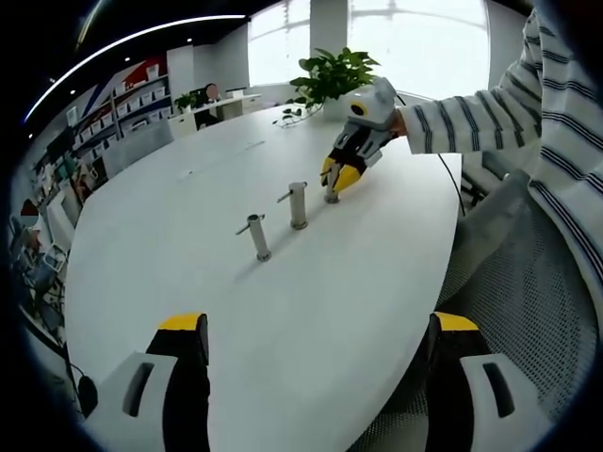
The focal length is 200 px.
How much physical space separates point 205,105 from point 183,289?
3565 millimetres

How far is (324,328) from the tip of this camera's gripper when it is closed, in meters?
0.074

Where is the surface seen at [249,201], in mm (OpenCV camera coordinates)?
(-115, -51, 335)

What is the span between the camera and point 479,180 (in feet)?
3.632

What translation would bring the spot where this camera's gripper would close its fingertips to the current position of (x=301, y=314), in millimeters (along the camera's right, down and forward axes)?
(-18, 27, 75)

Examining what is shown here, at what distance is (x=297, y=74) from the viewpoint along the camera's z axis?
2563mm

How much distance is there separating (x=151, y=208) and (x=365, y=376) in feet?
1.602

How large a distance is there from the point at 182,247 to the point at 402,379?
1.079ft

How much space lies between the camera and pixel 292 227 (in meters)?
0.284

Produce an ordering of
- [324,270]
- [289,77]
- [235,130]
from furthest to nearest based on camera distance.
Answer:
[289,77] > [235,130] > [324,270]

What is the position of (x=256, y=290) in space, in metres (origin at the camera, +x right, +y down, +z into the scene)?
(-0.065, 0.068, 0.209)

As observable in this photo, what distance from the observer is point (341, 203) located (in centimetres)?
32.6

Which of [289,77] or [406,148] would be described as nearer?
[406,148]

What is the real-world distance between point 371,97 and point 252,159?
1.123ft

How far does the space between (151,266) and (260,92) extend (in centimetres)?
415.6

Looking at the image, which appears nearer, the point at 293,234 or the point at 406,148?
the point at 293,234

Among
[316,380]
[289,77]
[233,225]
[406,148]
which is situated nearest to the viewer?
[316,380]

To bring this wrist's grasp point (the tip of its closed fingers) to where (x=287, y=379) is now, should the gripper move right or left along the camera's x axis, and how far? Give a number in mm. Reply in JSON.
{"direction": "left", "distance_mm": 28}

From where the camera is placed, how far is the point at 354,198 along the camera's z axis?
13.32 inches

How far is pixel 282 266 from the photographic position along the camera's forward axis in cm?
23.4

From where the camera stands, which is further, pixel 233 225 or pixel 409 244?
pixel 233 225

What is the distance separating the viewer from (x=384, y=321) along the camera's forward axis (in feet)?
0.592

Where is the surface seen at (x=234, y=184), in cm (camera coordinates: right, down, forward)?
(-16.7, -9.5, 38.2)

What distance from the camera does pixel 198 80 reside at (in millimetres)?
3330

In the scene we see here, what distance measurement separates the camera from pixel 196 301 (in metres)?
0.193

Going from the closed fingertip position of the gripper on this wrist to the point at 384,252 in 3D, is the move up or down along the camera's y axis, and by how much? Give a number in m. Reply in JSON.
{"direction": "up", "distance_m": 0.029}

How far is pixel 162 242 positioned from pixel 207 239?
9.4 cm
